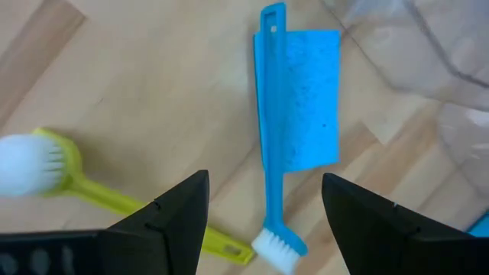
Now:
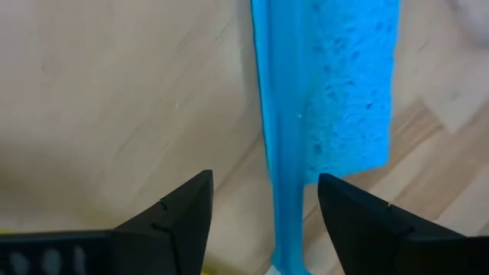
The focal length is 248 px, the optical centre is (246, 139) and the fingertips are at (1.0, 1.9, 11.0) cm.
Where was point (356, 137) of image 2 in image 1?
[317, 144]
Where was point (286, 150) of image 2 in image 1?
[273, 149]
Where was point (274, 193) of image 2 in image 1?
[266, 179]
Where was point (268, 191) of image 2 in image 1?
[263, 176]
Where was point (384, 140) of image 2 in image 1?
[335, 146]
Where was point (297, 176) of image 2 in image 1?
[280, 168]
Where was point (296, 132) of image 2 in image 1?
[279, 139]
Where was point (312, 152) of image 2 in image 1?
[289, 153]
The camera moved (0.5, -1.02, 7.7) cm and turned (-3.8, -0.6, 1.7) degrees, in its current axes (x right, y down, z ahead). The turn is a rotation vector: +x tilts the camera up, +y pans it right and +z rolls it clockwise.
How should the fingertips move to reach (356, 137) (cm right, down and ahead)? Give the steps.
Same point in image 1: (317, 144)
Lens distortion: small
With the camera's turn undone = (317, 144) rotated by (3.8, 0.6, -1.7) degrees = (320, 125)
Disparity in x = 320 − 356 = -36 px
Pixels from centre = 320 − 246 = 74 px
Depth = (focal length × move right − pixels from centre × move ahead) ÷ disparity = (248 × 0.5 − 74 × 7.7) ÷ (-36) = (124 − 569.8) ÷ (-36) = -445.8 ÷ (-36) = 12.4 cm
Right of the camera = (x − centre x) × depth ÷ focal length = (356 − 246) × 12.4 ÷ 248 = 5.5 cm
Down from the camera = (y − centre y) × depth ÷ focal length = (137 − 139) × 12.4 ÷ 248 = -0.1 cm
From the fingertips = (right, down, depth) − fingertips = (5.5, -0.1, 12.4) − (1.0, 1.9, 11.0) = (4.5, -2.0, 1.4) cm
Between the fingers? no
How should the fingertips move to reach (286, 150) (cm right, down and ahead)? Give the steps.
Same point in image 1: (273, 149)
Lens distortion: small
With the camera's turn undone = (273, 149) rotated by (3.8, 0.6, -1.7) degrees = (276, 132)
Disparity in y = 132 − 150 = -18 px
Pixels from centre = 132 − 139 = -7 px
Depth = (focal length × move down − pixels from centre × move ahead) ÷ disparity = (248 × (-1.02) − (-7) × 7.7) ÷ (-18) = (-252.96 − (-53.9)) ÷ (-18) = -199.06 ÷ (-18) = 11.1 cm
Right of the camera = (x − centre x) × depth ÷ focal length = (286 − 246) × 11.1 ÷ 248 = 1.8 cm
Down from the camera = (y − centre y) × depth ÷ focal length = (150 − 139) × 11.1 ÷ 248 = 0.5 cm
From the fingertips = (right, down, depth) − fingertips = (1.8, 0.5, 11.1) − (1.0, 1.9, 11.0) = (0.8, -1.4, 0.1) cm
Between the fingers? maybe
